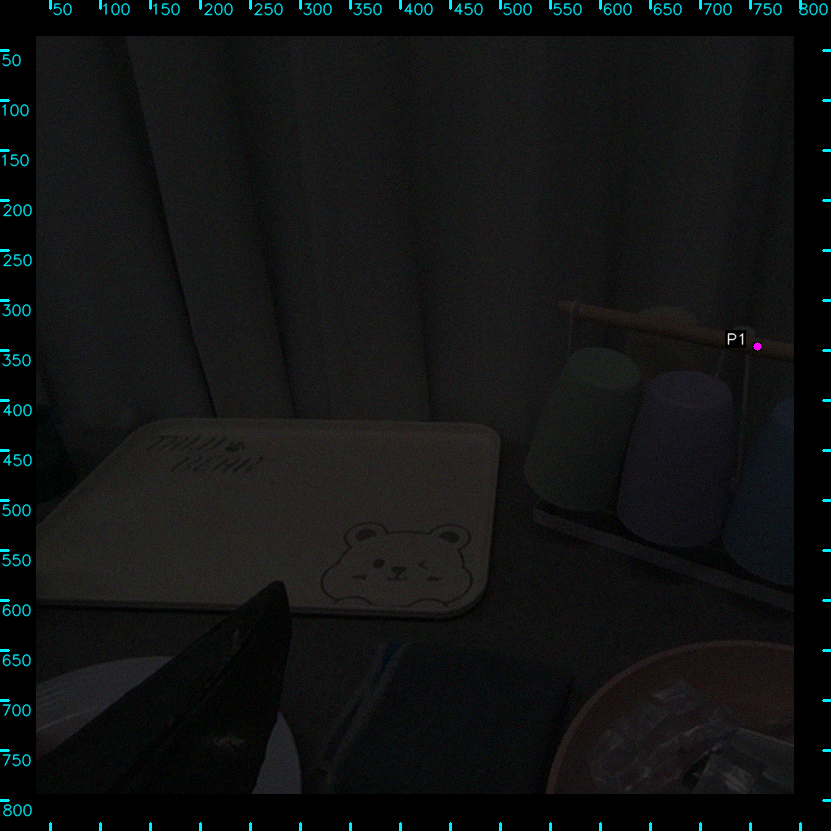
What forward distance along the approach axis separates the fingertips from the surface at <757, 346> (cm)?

37 centimetres.

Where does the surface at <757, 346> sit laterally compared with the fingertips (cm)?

Right by 18 centimetres.

